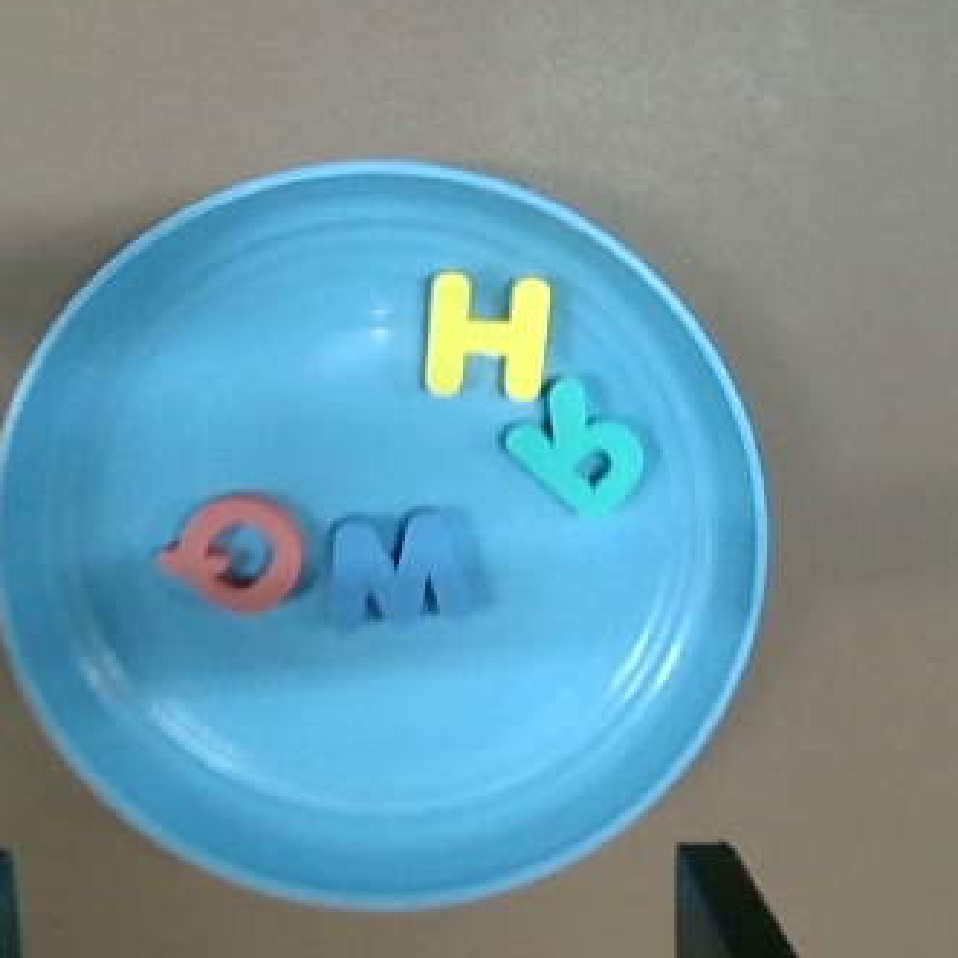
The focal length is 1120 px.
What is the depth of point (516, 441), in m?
0.29
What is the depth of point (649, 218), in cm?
29.3
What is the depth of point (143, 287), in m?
0.28
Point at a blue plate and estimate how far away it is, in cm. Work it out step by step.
Position in the image: (337, 753)
Edge pixels: (377, 163), (377, 907)
Size in the image = 907 - 163 = 744 px
True size ≈ 19.7 cm
Depth = focal length · true size / size in the image = 1120 · 19.7 / 744 = 29.7 cm
